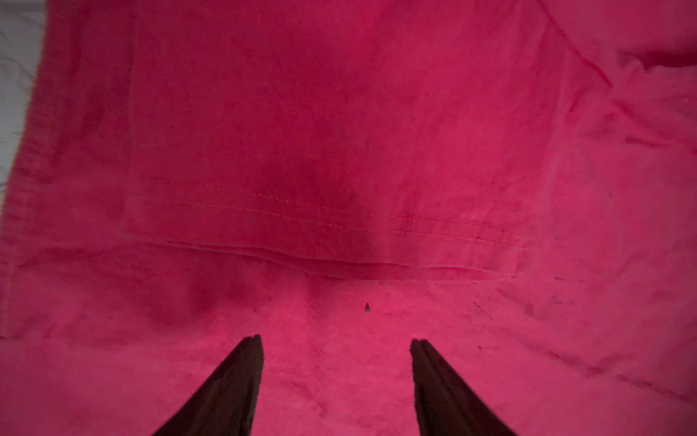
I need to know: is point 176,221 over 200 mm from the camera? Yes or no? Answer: no
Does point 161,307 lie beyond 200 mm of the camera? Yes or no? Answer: no
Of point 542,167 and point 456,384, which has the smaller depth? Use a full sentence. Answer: Between point 542,167 and point 456,384, the one that comes first in depth is point 456,384.
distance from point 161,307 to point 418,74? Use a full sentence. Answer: Measured point to point, point 161,307 and point 418,74 are 152 mm apart.
